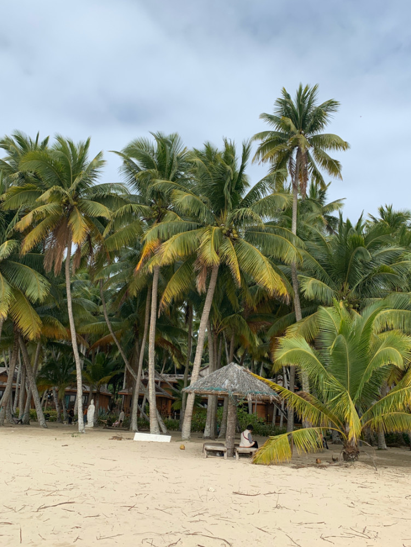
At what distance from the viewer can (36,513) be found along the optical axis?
6135 millimetres

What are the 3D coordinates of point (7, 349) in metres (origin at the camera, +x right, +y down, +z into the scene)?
(-10.86, 4.16, 25.53)

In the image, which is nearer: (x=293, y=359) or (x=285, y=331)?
(x=293, y=359)

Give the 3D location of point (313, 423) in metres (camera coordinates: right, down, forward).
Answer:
(2.96, 4.12, 12.74)

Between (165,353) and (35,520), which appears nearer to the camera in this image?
(35,520)

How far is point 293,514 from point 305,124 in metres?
17.0

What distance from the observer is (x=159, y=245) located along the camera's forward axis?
17.8m

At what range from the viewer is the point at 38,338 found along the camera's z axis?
2044 cm

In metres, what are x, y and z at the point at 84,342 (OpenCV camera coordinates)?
(-6.30, 3.61, 24.31)

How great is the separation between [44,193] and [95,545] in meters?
14.1

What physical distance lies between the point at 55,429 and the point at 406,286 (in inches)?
648

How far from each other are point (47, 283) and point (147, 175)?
5.71m

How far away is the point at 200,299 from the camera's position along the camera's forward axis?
71.2ft

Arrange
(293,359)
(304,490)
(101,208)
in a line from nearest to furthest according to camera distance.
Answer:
(304,490)
(293,359)
(101,208)

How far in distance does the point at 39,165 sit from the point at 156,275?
6125 millimetres

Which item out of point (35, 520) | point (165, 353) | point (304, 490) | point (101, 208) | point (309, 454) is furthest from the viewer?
point (165, 353)

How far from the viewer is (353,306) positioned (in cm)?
1789

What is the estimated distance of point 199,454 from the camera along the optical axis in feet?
44.1

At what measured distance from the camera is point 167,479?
351 inches

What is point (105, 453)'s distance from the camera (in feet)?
40.4

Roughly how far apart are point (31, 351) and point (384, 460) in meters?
21.3

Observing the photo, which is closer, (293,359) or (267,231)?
(293,359)

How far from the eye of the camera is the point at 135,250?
2270cm
